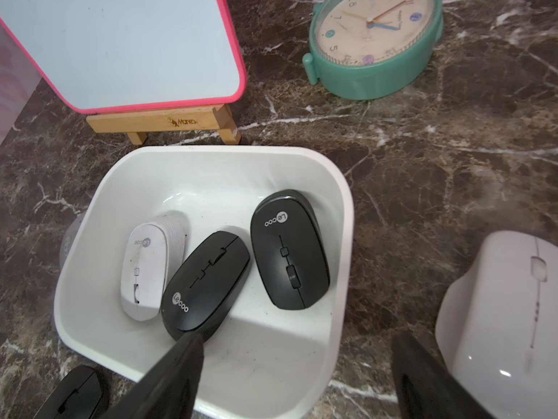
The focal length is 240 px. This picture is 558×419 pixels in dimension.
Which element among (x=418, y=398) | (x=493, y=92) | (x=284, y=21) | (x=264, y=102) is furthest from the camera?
(x=284, y=21)

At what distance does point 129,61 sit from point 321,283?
0.904 ft

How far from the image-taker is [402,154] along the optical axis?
218 millimetres

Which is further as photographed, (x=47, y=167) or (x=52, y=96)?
(x=52, y=96)

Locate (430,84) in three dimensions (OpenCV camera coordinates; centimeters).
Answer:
(14.9, -11.4, 22.9)

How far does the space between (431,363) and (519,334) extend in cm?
10.7

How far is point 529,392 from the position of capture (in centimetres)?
12.2

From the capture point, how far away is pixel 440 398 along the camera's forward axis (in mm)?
61

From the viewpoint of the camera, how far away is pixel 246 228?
0.813 ft

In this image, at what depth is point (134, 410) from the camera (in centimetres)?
6.3

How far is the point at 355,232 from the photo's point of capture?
212mm

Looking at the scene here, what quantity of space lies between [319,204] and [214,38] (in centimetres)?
16.0

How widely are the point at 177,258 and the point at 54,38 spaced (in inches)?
9.96

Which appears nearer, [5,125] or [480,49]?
[480,49]

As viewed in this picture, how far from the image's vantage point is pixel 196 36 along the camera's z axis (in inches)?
8.41

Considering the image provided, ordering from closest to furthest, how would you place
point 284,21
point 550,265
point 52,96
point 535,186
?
point 550,265
point 535,186
point 284,21
point 52,96

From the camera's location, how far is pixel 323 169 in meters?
0.171

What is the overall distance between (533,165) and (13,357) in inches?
22.42

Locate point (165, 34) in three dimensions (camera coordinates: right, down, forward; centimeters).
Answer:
(-10.0, -14.5, 22.2)

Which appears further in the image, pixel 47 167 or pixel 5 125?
pixel 5 125

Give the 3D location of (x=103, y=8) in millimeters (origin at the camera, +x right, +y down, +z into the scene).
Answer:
(-157, -168, 227)

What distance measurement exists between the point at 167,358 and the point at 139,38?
0.866 feet

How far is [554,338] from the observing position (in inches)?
4.89
